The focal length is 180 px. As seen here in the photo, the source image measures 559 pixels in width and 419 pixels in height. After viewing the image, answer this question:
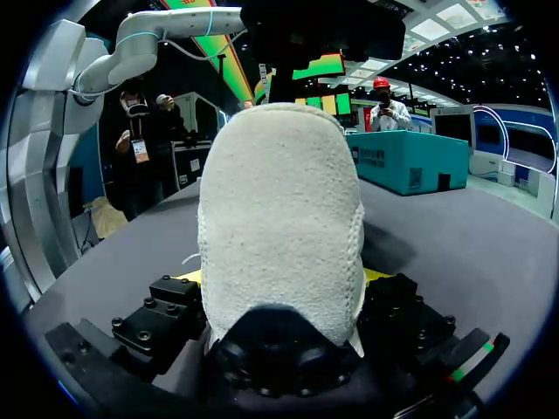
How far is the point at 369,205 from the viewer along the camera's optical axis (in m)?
0.315

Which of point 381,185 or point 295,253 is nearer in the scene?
point 295,253

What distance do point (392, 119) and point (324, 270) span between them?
217.3 centimetres

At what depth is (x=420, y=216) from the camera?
24.2cm

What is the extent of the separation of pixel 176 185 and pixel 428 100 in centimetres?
947.7

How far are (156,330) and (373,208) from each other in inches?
12.98

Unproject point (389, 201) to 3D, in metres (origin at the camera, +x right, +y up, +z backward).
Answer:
(0.211, -0.001, -0.325)

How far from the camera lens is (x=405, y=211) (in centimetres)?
26.7

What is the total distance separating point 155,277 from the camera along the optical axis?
0.497ft

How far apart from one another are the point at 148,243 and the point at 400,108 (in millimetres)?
2290

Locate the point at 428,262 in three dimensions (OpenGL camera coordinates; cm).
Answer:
(14.8, -6.3, -13.8)

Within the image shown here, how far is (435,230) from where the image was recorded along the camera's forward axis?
0.192 metres

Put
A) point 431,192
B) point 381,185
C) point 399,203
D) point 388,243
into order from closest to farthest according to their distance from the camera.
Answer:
point 388,243 < point 399,203 < point 431,192 < point 381,185

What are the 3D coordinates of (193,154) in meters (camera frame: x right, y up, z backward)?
(-1.162, 0.591, -2.142)

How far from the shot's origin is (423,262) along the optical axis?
0.141m

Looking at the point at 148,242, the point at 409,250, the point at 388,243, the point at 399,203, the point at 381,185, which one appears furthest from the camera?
the point at 381,185

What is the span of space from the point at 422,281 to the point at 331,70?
25.095ft

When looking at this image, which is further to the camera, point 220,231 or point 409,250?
point 409,250

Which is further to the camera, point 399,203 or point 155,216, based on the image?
point 155,216

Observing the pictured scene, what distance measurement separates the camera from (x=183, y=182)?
1967 millimetres

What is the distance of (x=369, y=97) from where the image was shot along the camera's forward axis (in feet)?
19.278

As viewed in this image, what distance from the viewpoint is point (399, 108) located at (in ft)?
5.146

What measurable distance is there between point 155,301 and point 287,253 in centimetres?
6.6
